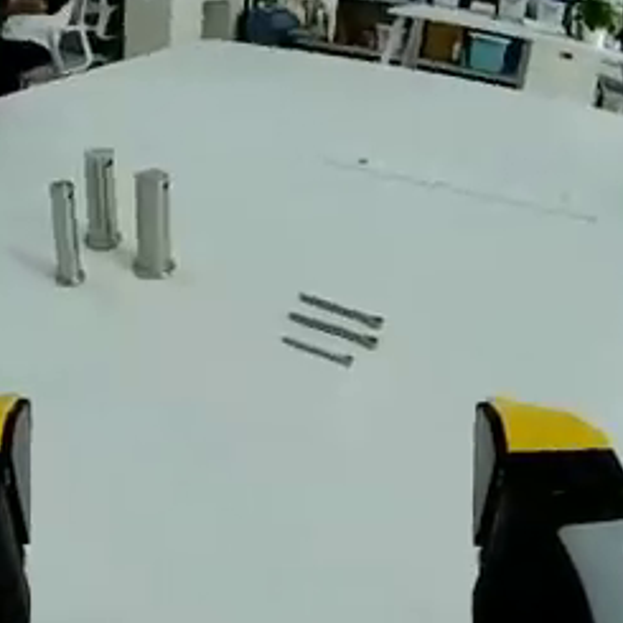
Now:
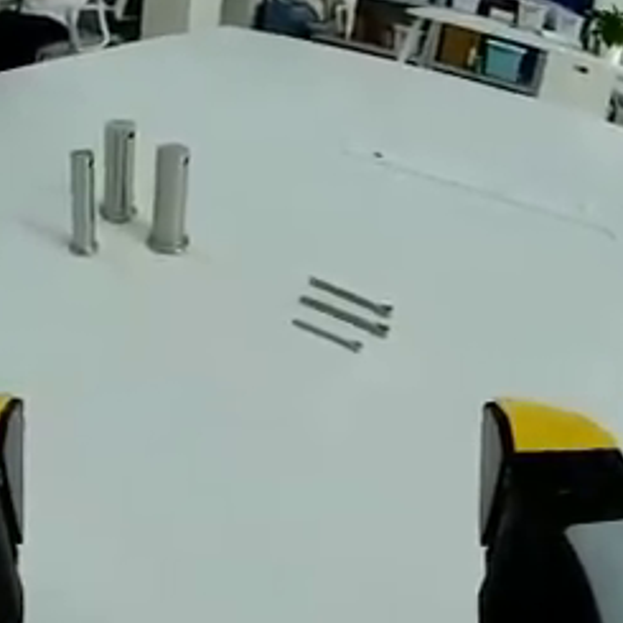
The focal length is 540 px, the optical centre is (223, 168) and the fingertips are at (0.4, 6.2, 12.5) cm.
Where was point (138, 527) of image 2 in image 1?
[136, 546]
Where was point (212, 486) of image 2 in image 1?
[206, 506]
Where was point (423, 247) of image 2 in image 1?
[410, 254]
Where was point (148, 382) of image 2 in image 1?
[140, 407]
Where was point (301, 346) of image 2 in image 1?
[292, 363]
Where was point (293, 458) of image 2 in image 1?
[287, 476]
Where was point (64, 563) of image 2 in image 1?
[69, 583]
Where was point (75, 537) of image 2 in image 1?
[77, 559]
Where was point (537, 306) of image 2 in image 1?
[527, 304]
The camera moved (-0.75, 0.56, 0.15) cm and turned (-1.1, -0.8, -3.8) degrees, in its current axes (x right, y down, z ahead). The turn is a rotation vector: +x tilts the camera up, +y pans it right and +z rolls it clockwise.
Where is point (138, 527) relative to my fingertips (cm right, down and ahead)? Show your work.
Match in image 1: (136, 546)
Lens distortion: too large to triangulate
Estimated depth ≈ 15.4 cm
Right of the camera ≈ -2.9 cm
Down from the camera ≈ 12.3 cm
Offset = (right, down, depth) - fingertips = (-2.9, 12.3, 15.4) - (0.4, 6.2, 12.5) = (-3.3, 6.1, 2.9) cm
Between the fingers? no
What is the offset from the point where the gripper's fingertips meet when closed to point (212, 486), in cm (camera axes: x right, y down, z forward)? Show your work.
Match in image 1: (206, 506)
Lens distortion: too large to triangulate
Estimated depth ≈ 17.4 cm
Right of the camera ≈ -0.4 cm
Down from the camera ≈ 11.7 cm
Offset = (right, down, depth) - fingertips = (-0.4, 11.7, 17.4) - (0.4, 6.2, 12.5) = (-0.8, 5.5, 4.9) cm
Between the fingers? no
